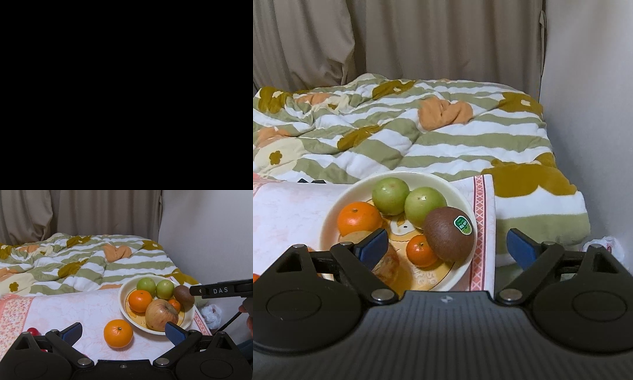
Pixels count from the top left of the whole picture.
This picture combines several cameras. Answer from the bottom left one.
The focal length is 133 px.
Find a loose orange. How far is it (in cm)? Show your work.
Pixel: (118, 333)
Edge pixels: (103, 333), (133, 333)
Apparent span = 133 - 103 = 30 px
Real span ≈ 5.7 cm
Depth = focal length * real span / apparent span = 133 * 5.7 / 30 = 25.3 cm
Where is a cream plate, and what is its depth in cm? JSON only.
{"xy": [123, 293], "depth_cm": 34.4}
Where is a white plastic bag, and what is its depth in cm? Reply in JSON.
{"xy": [211, 316], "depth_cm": 67.8}
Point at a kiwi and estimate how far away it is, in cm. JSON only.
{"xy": [184, 294], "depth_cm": 30.6}
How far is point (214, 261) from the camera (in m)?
0.677
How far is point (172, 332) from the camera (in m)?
0.119
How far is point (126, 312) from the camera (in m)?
0.295
